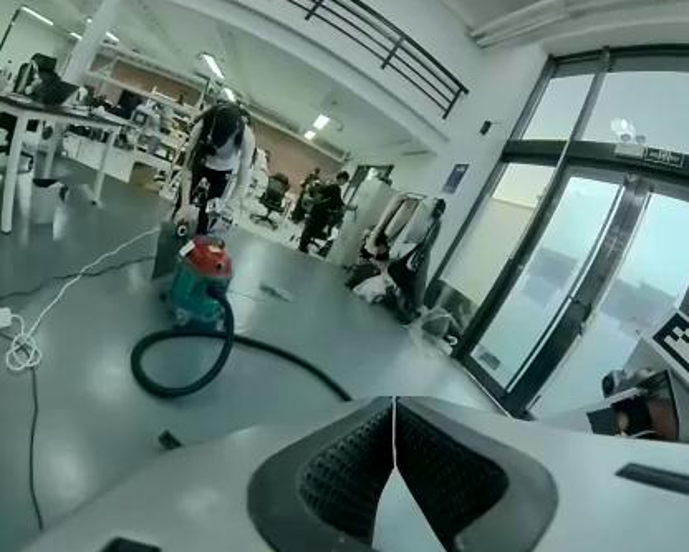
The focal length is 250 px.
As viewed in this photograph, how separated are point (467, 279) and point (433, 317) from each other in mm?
687

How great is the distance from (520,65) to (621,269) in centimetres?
320.5

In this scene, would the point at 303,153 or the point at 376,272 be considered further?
the point at 303,153

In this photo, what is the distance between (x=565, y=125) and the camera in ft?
6.356

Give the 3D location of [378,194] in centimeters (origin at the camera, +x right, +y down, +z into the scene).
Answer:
(53.6, -134.4, 399.2)

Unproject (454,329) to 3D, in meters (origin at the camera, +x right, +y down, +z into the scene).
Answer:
(1.226, 0.607, 2.607)

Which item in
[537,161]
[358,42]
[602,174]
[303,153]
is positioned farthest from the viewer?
[303,153]

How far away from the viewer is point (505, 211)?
248.1cm

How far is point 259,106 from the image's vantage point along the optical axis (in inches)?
251.56

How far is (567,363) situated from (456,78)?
426.6 centimetres

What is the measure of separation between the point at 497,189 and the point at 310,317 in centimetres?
268.7

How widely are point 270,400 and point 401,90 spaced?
3.859 meters

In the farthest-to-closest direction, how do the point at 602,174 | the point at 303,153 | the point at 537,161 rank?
the point at 303,153 → the point at 537,161 → the point at 602,174

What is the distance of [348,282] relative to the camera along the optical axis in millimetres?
3229

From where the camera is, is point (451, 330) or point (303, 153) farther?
point (303, 153)

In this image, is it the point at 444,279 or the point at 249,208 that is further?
the point at 249,208

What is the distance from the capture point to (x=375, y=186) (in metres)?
4.117

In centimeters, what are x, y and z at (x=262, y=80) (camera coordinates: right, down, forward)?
(-181.2, -395.6, 436.4)

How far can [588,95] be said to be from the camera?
1.617m

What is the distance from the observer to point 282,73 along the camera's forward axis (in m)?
3.575

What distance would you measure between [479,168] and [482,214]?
1.986 ft

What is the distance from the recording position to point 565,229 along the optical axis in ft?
5.707

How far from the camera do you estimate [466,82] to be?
3234mm
